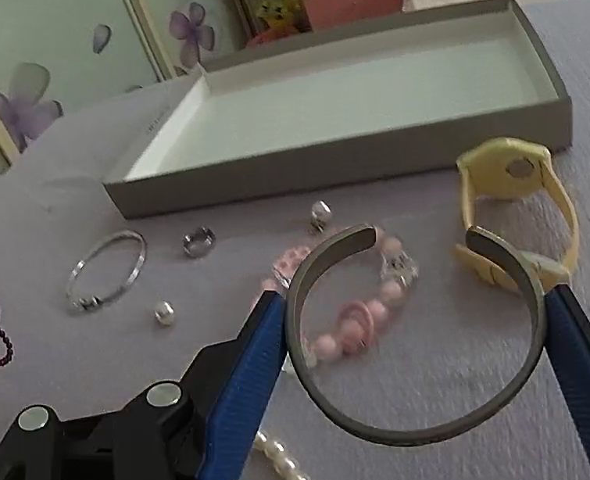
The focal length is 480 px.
farther item, point (384,134) vs point (205,381) = Point (384,134)
nearer the camera, point (234,2) or point (380,259) = Point (380,259)
spatial distance point (220,46) to point (384,134) = 81 inches
closest to lens, point (159,364) or point (220,46) = Point (159,364)
point (159,364)–point (234,2) distance = 92 inches
point (73,60) camera distance = 51 inches
straight-line distance point (73,60) to point (380,259) = 55 inches
